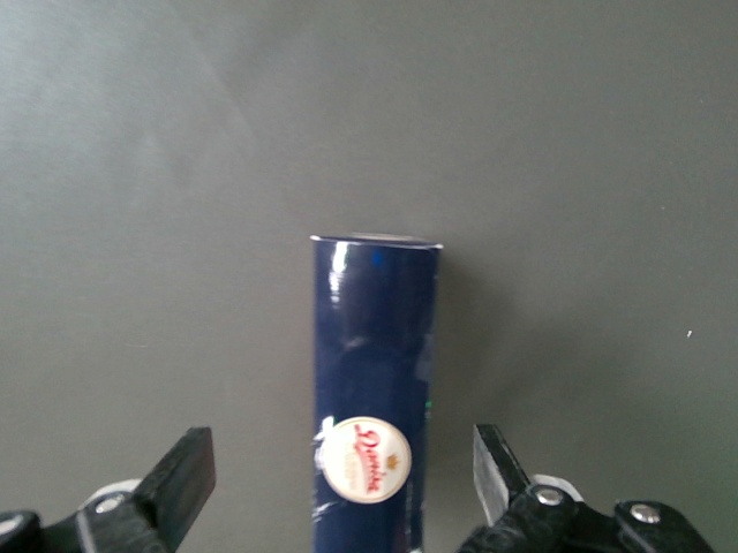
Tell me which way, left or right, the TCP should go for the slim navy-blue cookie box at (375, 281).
right
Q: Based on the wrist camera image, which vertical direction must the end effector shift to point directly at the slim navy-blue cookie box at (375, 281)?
up
